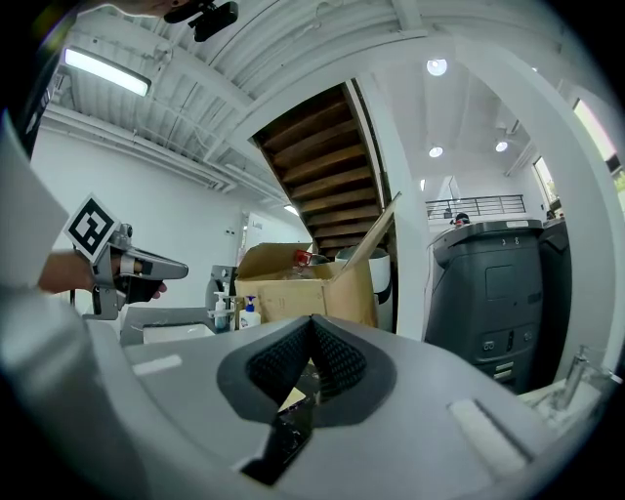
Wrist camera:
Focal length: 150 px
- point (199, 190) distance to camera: 2.12 m.
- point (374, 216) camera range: 1.94 m.
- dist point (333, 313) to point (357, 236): 2.16 m.
